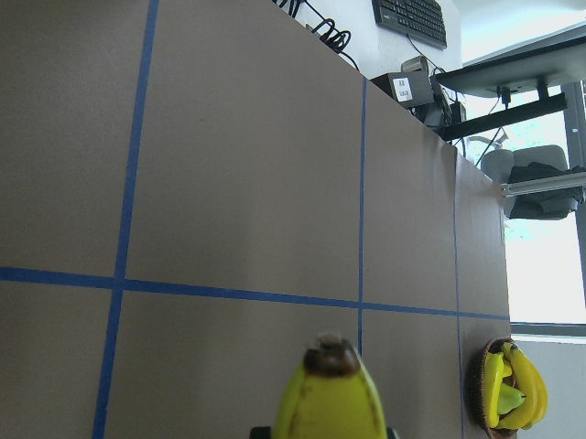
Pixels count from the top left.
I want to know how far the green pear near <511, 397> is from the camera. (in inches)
36.7 inches or so.

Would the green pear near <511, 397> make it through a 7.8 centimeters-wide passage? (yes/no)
Yes

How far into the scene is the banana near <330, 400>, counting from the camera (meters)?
Approximately 0.116 meters.

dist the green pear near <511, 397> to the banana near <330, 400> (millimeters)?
Estimated: 1002 millimeters.

